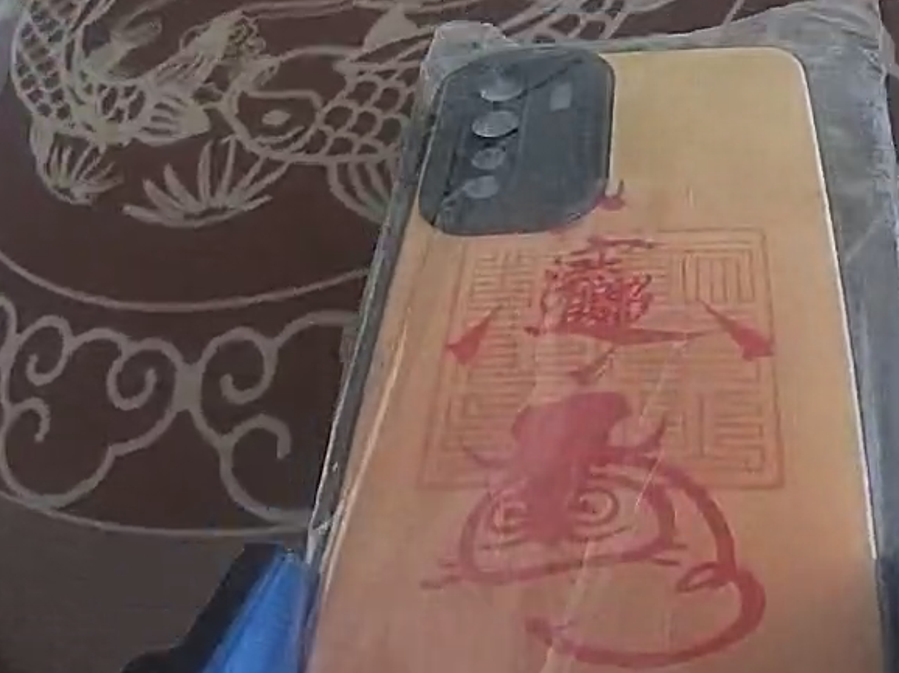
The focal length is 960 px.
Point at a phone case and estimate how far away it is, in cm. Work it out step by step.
Pixel: (616, 488)
Opposite edges: (330, 502), (870, 502)
Size in pixels = 870 - 330 = 540 px
Physical size ≈ 7.0 cm
Depth = focal length × physical size / size in pixels = 960 × 7.0 / 540 = 12.4 cm
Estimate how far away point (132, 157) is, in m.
0.221
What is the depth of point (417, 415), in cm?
12.7
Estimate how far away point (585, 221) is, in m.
0.137
